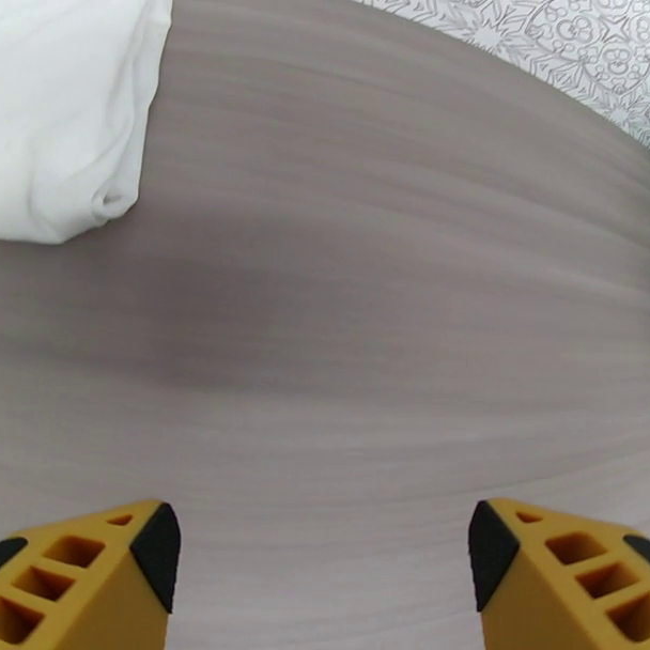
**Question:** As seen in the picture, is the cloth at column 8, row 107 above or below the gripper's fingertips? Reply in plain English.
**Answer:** In the picture, the cloth at column 8, row 107 is above the gripper's fingertips.

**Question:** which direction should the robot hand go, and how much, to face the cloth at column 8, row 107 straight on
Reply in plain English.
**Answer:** 15.9 cm to the left and 10.3 cm up, then it's aligned.

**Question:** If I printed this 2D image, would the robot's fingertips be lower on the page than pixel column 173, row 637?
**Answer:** No.

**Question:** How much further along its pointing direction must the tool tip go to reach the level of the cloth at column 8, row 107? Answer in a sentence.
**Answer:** The cloth at column 8, row 107 is 14.7 cm ahead.

